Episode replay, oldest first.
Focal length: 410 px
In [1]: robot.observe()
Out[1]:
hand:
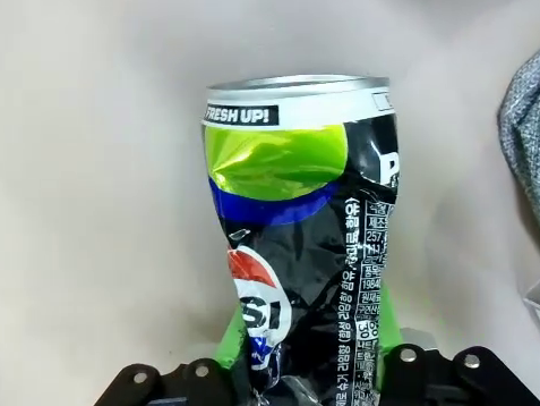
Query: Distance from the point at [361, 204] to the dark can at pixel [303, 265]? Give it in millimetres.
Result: It's about 21 millimeters.
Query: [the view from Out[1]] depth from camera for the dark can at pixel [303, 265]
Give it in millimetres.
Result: Somewhere near 101 millimeters.
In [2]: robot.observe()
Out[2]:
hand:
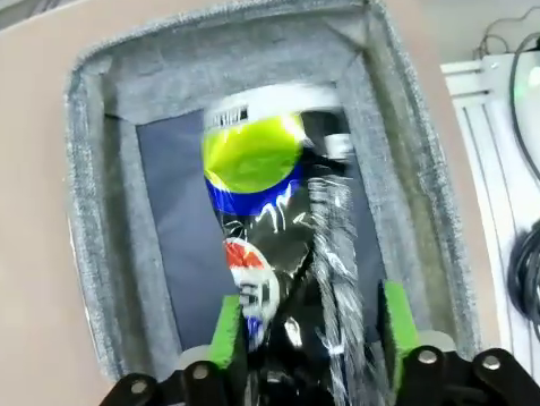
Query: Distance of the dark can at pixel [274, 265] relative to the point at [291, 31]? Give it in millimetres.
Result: I get 206 millimeters.
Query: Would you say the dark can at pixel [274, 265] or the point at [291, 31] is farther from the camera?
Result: The point at [291, 31] is deeper.
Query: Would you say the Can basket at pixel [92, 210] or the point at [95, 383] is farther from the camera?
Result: The point at [95, 383] is farther.
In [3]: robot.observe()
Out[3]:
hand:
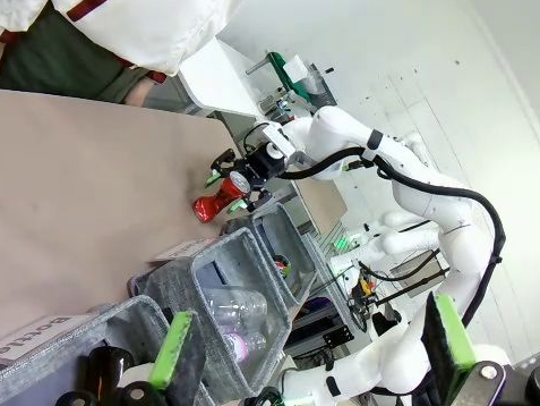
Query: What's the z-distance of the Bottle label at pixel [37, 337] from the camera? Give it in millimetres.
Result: Around 338 millimeters.
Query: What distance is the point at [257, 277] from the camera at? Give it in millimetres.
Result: Around 801 millimeters.
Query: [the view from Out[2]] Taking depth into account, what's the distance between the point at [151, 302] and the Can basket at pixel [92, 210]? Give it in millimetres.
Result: About 85 millimeters, straight-line.
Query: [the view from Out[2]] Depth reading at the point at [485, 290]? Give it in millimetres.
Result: Somewhere near 298 millimeters.
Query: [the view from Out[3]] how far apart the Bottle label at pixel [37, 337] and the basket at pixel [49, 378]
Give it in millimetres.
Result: Straight line: 61 millimeters.
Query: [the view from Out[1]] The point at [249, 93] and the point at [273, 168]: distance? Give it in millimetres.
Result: About 17 millimeters apart.
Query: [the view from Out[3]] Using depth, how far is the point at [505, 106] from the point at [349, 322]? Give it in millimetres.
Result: The distance is about 2448 millimeters.
